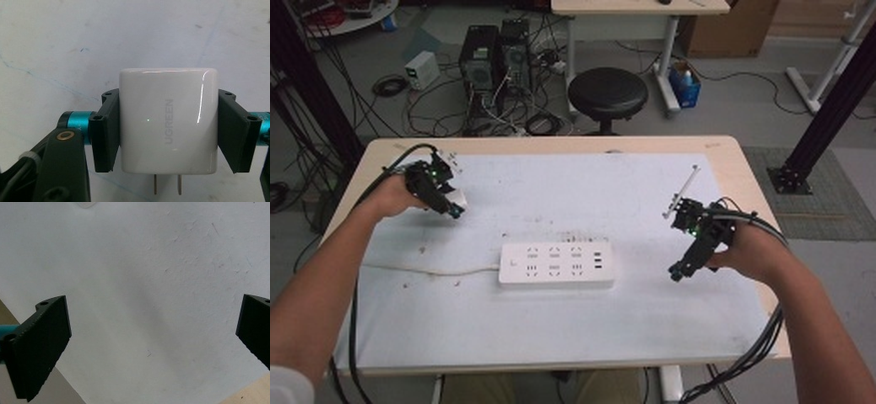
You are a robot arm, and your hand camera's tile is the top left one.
In terms of distance to the camera, between pixel column 256, row 127 and pixel column 233, row 177 the larger belongs to pixel column 233, row 177.
In terms of distance to the camera, between the white UGREEN charger at pixel column 168, row 120 and pixel column 131, row 65 the larger belongs to pixel column 131, row 65.
In terms of distance to the camera, between pixel column 238, row 98 and pixel column 120, row 107 the larger belongs to pixel column 238, row 98.
In terms of distance to the camera, between pixel column 185, row 118 and pixel column 239, row 81 the larger belongs to pixel column 239, row 81.
A string stretched from pixel column 239, row 81 to the white UGREEN charger at pixel column 168, row 120 would measure 9 centimetres.
In the real scene, pixel column 131, row 65 and pixel column 238, row 98 are separated by 9 centimetres, point to point.
